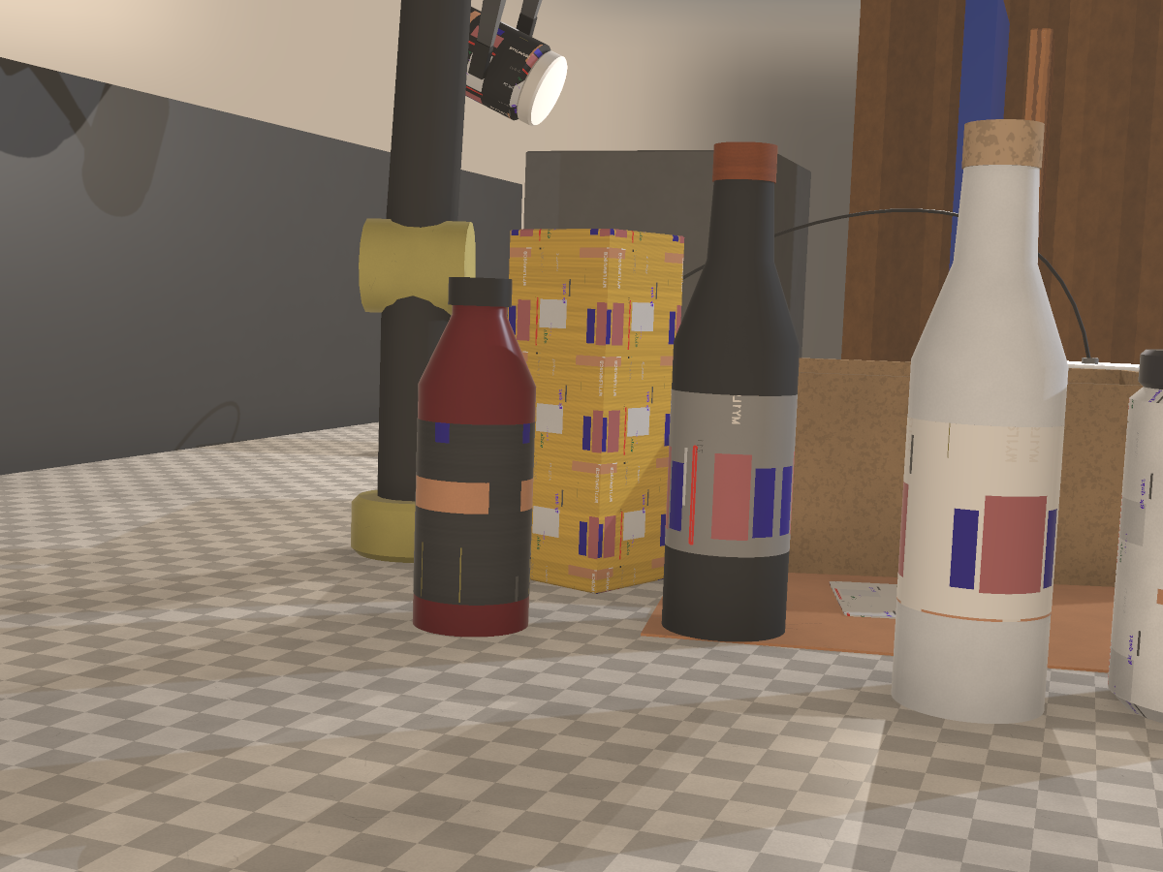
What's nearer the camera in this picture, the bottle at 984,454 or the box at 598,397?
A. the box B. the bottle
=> B.
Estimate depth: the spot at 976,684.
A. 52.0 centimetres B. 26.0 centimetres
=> A.
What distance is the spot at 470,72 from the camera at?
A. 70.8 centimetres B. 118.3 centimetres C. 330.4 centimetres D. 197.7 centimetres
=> B.
